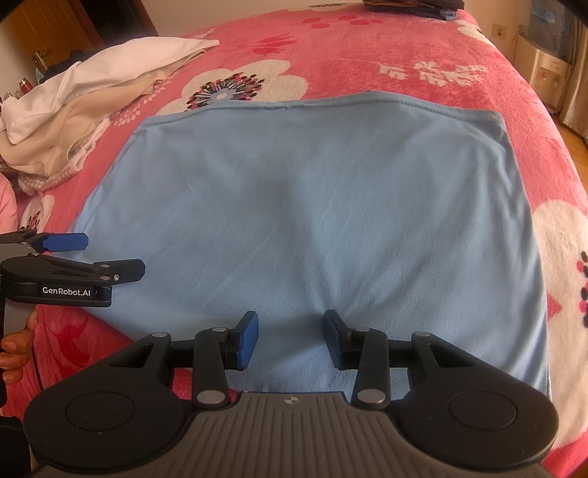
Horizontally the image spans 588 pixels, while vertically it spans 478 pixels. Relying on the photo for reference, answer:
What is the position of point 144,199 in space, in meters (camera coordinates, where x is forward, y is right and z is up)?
(0.268, -0.163, 0.059)

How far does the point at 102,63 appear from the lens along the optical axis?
0.355 m

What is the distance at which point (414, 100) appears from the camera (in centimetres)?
22.3

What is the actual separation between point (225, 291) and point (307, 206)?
0.295 feet

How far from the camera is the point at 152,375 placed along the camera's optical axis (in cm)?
6.0

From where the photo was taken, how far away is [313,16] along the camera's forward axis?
51.3 centimetres

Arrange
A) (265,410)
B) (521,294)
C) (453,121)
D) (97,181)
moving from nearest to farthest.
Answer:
(265,410) < (521,294) < (453,121) < (97,181)

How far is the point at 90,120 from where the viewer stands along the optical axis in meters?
0.409

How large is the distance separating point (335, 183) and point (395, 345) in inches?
6.08

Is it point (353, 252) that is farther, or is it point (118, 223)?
point (118, 223)

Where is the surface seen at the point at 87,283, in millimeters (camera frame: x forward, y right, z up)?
(136, -128, -19)

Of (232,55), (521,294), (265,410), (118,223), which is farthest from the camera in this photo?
(232,55)

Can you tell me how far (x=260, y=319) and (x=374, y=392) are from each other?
12.7cm

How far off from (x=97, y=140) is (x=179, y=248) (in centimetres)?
39.5

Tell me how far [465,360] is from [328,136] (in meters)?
0.229

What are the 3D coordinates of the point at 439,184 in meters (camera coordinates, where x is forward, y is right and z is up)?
(0.185, 0.113, 0.053)

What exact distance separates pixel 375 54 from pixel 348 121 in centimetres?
19.9

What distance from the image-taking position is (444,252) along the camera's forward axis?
16.3 cm

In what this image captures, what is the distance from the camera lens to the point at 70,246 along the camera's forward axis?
224mm

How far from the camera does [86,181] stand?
34.0 centimetres

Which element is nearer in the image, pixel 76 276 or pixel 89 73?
pixel 76 276

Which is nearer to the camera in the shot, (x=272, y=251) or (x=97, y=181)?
(x=272, y=251)

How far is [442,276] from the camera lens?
0.158m
